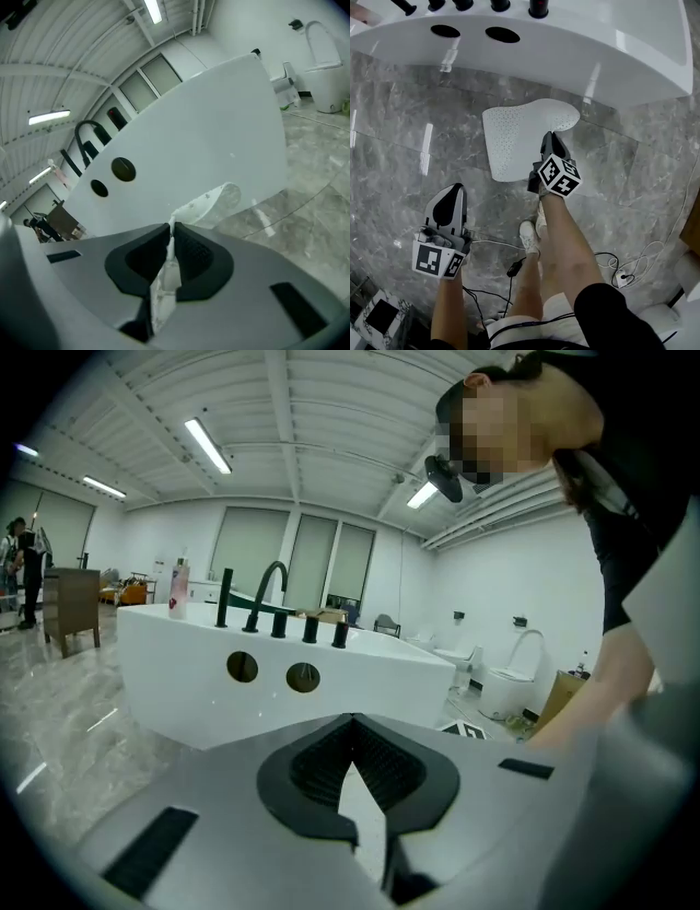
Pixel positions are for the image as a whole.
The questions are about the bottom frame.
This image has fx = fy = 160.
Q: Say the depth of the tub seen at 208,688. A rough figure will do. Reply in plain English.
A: Somewhere near 0.4 m.
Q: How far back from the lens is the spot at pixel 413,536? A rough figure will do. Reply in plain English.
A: The camera is 3.4 m from the spot at pixel 413,536.
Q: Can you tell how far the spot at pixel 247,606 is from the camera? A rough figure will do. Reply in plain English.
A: 2.5 m from the camera.
